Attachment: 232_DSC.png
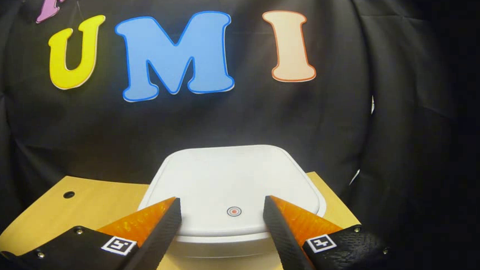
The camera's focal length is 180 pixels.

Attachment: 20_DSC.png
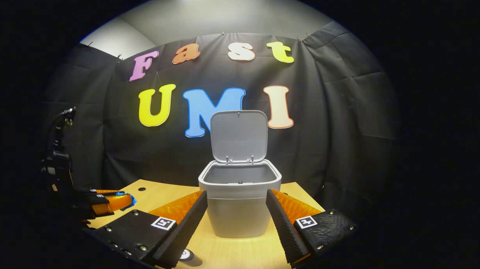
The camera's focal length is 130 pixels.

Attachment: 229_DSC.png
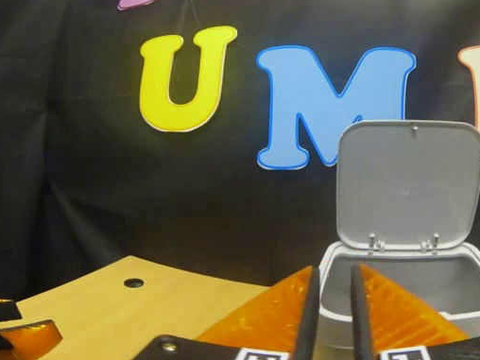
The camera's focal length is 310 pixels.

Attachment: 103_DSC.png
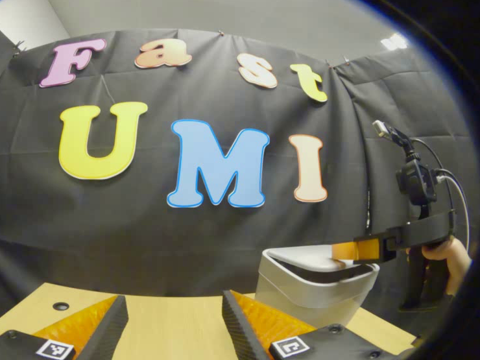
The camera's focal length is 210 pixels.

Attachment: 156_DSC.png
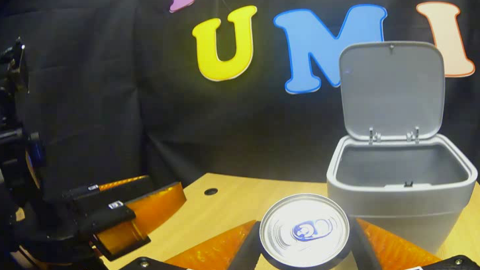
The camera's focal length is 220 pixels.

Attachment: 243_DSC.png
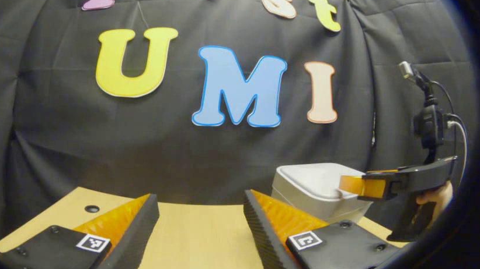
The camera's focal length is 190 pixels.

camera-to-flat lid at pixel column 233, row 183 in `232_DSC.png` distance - 8 inches
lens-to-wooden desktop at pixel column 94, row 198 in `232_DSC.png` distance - 16 inches
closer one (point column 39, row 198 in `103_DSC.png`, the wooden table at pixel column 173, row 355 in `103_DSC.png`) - the wooden table at pixel column 173, row 355 in `103_DSC.png`
